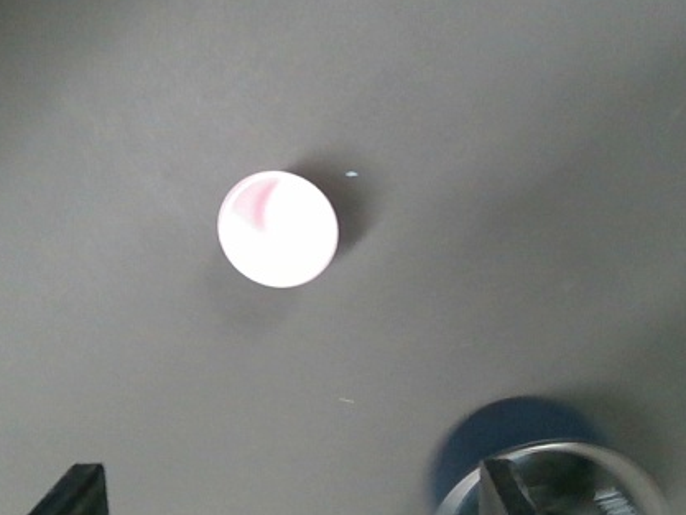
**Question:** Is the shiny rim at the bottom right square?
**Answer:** No, it is curved.

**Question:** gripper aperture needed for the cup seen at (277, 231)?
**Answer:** 8 cm.

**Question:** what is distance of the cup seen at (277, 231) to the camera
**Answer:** 43 cm.

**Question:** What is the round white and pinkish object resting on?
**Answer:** The round white and pinkish object is resting on a plain grey surface.

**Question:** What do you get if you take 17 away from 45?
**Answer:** Taking 17 away from 45 leaves 28.

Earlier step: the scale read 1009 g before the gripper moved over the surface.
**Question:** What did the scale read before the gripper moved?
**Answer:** 1009 g

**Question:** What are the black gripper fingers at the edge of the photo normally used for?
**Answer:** Grasping and holding objects

